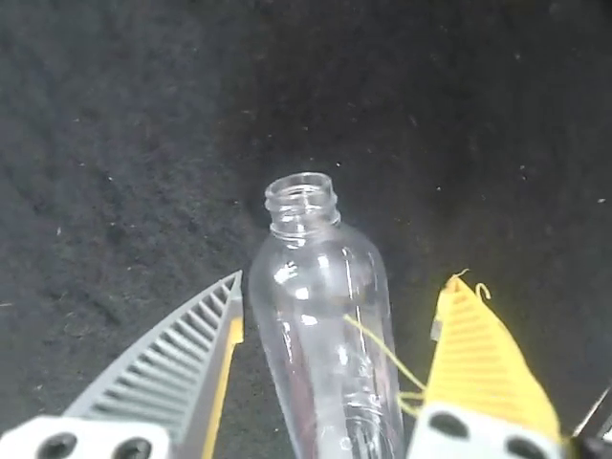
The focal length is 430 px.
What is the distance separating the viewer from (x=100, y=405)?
0.080 metres

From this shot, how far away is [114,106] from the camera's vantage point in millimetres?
132

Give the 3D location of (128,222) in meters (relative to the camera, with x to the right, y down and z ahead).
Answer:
(-0.057, 0.000, 0.149)

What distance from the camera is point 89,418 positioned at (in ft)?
0.254

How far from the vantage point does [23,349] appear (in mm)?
173

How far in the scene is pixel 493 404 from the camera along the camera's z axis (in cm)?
8.3

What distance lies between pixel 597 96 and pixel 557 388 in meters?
0.115

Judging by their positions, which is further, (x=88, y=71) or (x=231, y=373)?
(x=231, y=373)

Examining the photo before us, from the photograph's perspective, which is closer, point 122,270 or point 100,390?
point 100,390

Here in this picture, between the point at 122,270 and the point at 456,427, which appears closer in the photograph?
the point at 456,427

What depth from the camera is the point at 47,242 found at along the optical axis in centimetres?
15.2

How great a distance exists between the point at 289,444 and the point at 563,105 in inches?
6.59

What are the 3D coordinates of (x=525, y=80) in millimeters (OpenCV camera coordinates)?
(68, -42, 129)

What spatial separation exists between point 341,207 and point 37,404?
0.509ft

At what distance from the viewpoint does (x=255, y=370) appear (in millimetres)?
175

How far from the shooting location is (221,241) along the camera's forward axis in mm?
151

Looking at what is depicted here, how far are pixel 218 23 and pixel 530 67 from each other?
3.58 inches

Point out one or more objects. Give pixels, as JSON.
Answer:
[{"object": "uncapped clear bottle", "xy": [325, 326]}]
